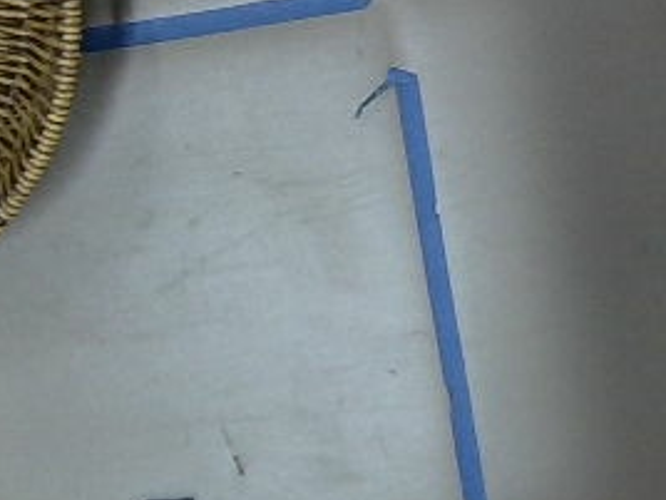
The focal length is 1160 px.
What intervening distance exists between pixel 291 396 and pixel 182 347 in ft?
0.170

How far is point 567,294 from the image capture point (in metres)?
0.483

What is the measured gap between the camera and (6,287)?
0.521 m

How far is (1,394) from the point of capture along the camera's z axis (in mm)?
535

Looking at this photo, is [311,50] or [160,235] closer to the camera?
[311,50]

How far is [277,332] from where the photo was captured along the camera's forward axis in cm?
50.8

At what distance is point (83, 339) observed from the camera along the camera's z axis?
52.2 centimetres

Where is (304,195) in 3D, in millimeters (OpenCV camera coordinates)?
(-12, -23, 489)

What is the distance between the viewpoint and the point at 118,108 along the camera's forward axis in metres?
0.491

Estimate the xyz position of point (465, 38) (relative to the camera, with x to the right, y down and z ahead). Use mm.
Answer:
(53, -85, 461)

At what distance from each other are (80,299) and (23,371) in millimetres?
44

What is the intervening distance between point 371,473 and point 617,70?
205 millimetres

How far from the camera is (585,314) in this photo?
0.485 m

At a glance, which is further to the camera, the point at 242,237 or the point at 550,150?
the point at 242,237

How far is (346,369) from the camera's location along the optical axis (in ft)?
1.665

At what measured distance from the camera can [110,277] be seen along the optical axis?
513mm

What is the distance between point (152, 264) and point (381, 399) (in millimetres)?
114

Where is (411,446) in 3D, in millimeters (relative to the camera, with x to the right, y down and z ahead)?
(34, 85, 513)

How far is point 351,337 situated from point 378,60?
11.9cm

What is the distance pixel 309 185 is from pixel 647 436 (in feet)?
0.591

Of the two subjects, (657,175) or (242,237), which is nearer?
(657,175)
